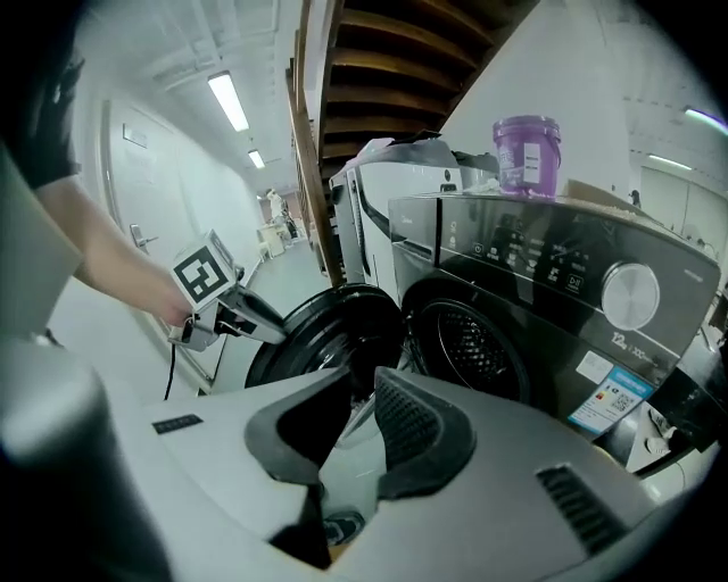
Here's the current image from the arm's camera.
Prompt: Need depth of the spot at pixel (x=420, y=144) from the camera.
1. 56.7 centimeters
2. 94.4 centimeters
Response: 1

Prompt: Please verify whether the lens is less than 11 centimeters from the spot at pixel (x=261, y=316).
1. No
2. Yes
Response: 1

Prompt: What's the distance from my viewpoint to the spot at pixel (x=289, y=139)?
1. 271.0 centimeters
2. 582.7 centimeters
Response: 1

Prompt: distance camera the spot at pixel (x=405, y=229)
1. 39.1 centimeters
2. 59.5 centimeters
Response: 1

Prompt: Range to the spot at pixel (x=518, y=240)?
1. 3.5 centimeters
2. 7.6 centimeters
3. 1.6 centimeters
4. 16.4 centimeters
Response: 4

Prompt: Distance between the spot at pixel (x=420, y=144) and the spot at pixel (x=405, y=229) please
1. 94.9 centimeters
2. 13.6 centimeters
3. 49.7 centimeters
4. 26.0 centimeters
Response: 3

